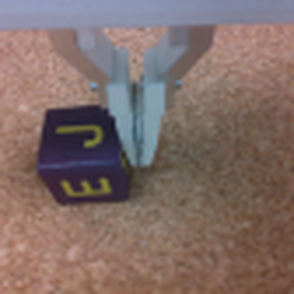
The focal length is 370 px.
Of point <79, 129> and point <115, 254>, point <115, 254> is lower.
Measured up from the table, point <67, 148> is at 41 millimetres.
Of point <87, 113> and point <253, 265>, point <253, 265> is lower.
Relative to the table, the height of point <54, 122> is 41 millimetres.
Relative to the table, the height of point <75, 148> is 41 millimetres.
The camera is 165 millimetres above the table.
